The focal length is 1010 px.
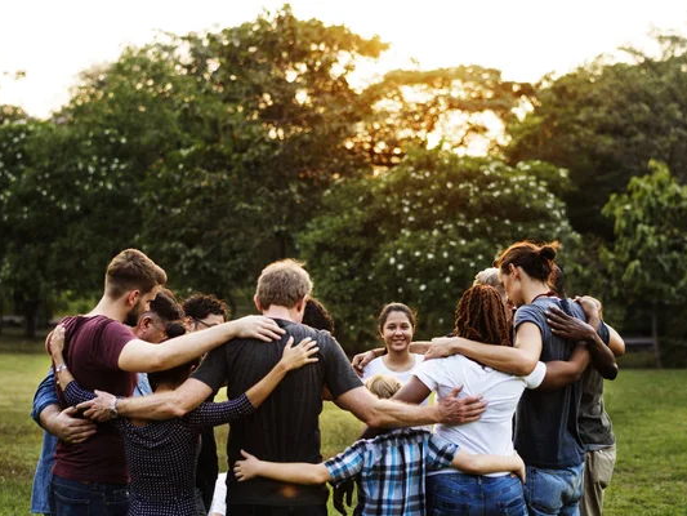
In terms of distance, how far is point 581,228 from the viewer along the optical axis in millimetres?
44440

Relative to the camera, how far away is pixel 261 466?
477 cm

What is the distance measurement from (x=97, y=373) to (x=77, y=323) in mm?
314

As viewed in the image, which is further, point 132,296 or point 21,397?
point 21,397

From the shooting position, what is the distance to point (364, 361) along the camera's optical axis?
7606mm

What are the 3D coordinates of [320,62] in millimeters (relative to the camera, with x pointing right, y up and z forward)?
(-828, 6970, 35904)

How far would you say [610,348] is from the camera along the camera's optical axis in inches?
249

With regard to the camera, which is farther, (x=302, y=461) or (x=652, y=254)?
(x=652, y=254)

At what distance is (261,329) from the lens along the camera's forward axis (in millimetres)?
4807

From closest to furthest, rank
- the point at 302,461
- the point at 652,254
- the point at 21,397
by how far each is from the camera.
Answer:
1. the point at 302,461
2. the point at 21,397
3. the point at 652,254

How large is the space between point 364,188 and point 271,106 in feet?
16.7

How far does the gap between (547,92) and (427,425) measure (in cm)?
4092

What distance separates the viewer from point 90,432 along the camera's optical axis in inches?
202

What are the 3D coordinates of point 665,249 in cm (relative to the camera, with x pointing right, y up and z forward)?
(1072, 28, 3350)

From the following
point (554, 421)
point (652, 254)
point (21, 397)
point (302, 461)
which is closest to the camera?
point (302, 461)

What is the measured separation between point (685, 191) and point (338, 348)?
1226 inches

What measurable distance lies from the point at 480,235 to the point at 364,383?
2698 cm

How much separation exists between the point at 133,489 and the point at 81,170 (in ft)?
128

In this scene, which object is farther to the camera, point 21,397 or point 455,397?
point 21,397

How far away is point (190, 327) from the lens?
643 cm

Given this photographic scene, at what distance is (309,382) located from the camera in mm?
4871

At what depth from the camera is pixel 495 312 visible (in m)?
5.17

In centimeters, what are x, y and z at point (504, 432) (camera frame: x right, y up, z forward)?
(82, -89, 515)
